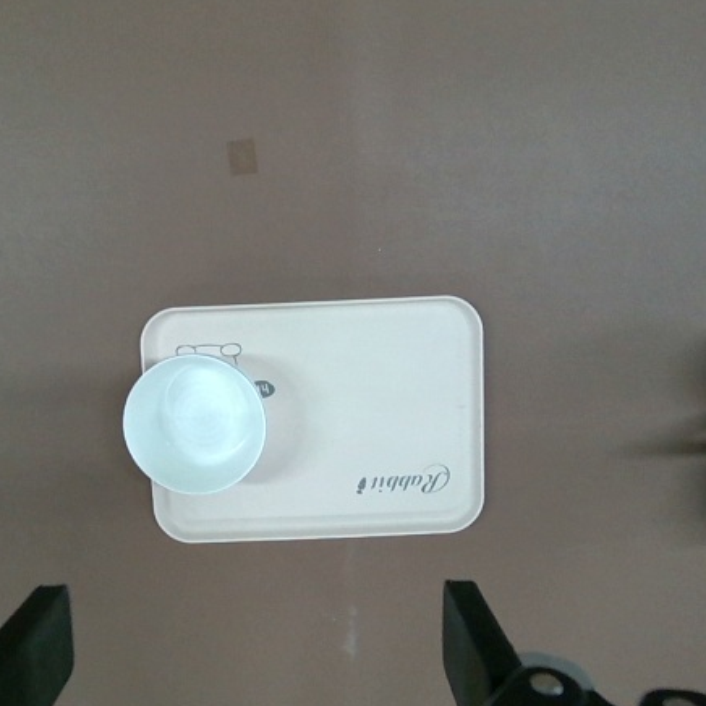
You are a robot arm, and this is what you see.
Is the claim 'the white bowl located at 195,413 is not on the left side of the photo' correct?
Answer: no
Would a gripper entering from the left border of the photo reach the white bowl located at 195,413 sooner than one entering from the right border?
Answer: yes
